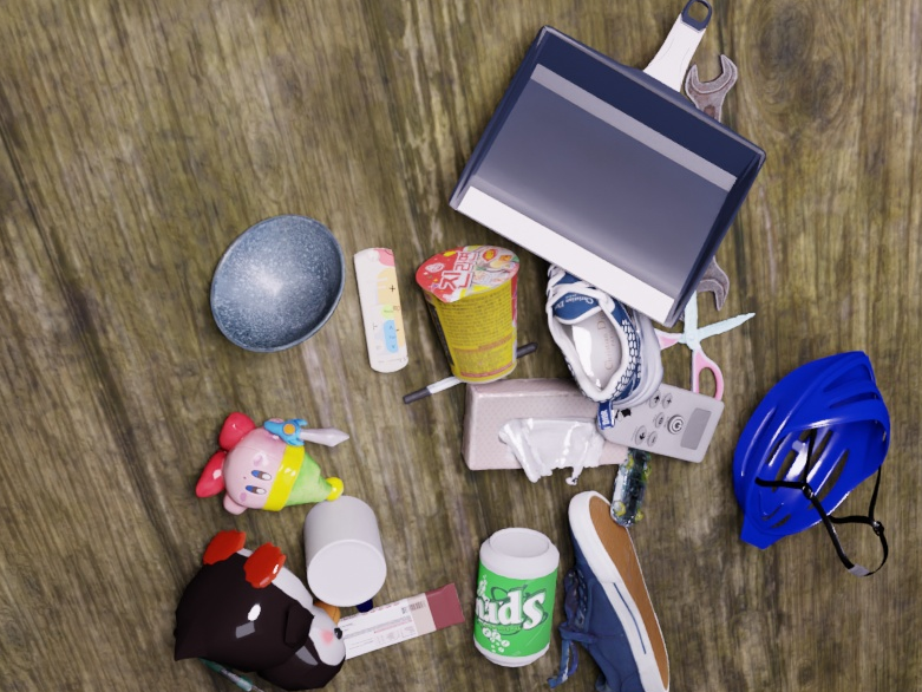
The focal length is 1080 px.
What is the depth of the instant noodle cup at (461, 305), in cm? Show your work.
Endpoints: (467, 245), (467, 383)
True span ≈ 13.6 cm
Span in pixels = 383 - 245 = 138 px
Depth = focal length · true span / span in pixels = 1080 · 13.6 / 138 = 106.4 cm
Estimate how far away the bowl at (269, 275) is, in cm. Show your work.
Endpoints: (276, 216), (276, 351)
True span ≈ 12.8 cm
Span in pixels = 351 - 216 = 135 px
Depth = focal length · true span / span in pixels = 1080 · 12.8 / 135 = 102.4 cm
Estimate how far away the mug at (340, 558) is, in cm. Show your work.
Endpoints: (345, 495), (345, 607)
True span ≈ 11.8 cm
Span in pixels = 607 - 495 = 112 px
Depth = focal length · true span / span in pixels = 1080 · 11.8 / 112 = 113.8 cm
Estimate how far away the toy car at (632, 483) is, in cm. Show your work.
Endpoints: (636, 449), (624, 527)
True span ≈ 8.8 cm
Span in pixels = √((636 - 624)² + (527 - 449)²) = 79 px
Depth = focal length · true span / span in pixels = 1080 · 8.8 / 79 = 120.3 cm
